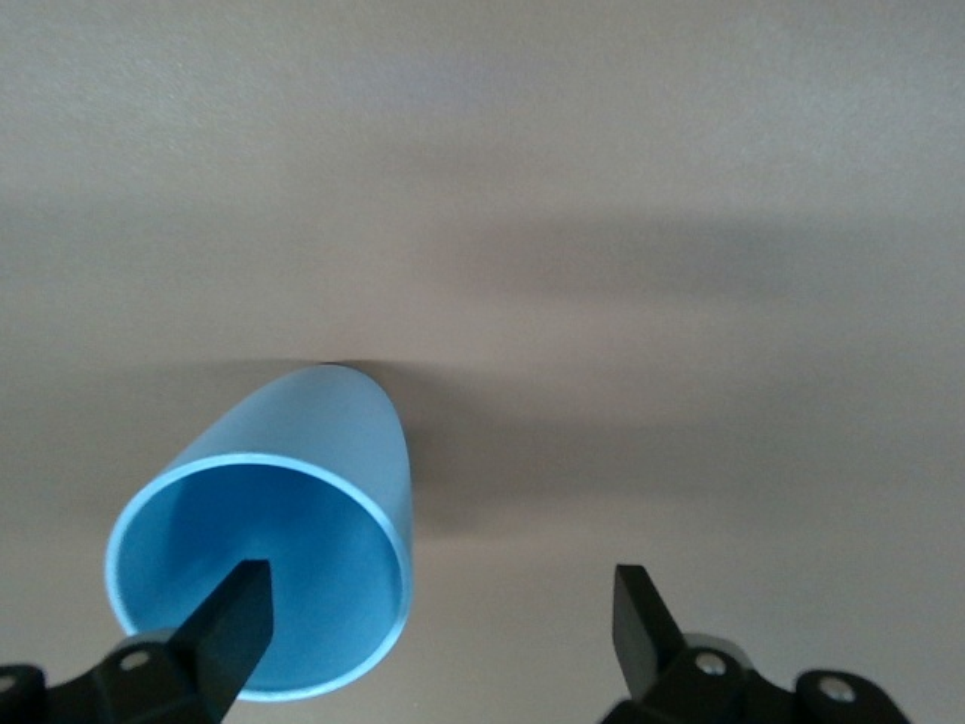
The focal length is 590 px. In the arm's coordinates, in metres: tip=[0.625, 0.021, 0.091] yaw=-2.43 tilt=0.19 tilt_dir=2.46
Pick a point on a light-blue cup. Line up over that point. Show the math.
Light-blue cup: pixel (309, 512)
Going straight down, the gripper lands at: (451, 437)
Gap right in the image ≈ -0.058 m
Gap up in the image ≈ -0.020 m
Image right, in the arm's axes = (cos(yaw), sin(yaw)) = (cos(-2.43), sin(-2.43)) = (-0.757, -0.653)
Image up, in the arm's axes = (-sin(yaw), cos(yaw)) = (0.653, -0.757)
Move = gap right × image right + gap up × image up = -0.058 × (-0.757, -0.653) + (-0.020) × (0.653, -0.757) = (0.031, 0.053) m
Target = tip + move = (0.625, 0.021) + (0.031, 0.053) = (0.656, 0.074) m
Distance to move = √(0.031² + 0.053²) = 0.061 m
Lined up already (within 0.02 m)? 0.061 ≥ 0.02, so no
